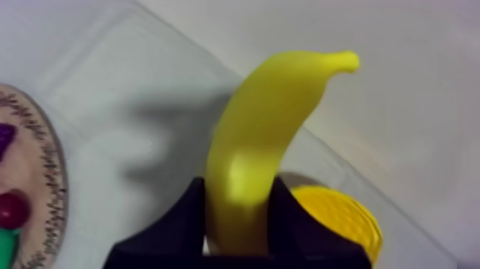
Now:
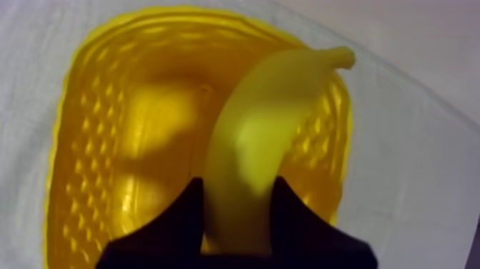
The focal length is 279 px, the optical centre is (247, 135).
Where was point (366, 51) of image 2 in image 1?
[392, 202]
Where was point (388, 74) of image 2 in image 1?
[401, 217]
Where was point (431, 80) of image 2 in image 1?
[427, 224]
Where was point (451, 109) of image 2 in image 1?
[435, 242]
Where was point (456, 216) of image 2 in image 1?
out of view
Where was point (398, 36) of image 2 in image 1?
[415, 197]
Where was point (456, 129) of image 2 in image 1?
[435, 256]
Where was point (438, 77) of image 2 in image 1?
[432, 223]
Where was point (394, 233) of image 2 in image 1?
out of view
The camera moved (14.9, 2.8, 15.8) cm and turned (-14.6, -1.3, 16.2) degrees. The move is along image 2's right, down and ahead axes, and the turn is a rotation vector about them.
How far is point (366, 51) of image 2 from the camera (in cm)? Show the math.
Match in image 1: (392, 202)
Lens distortion: too large to triangulate
Estimated depth ≈ 31.0 cm
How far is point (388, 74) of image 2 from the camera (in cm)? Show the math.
Match in image 1: (401, 217)
Lens distortion: too large to triangulate
Estimated depth ≈ 32.2 cm
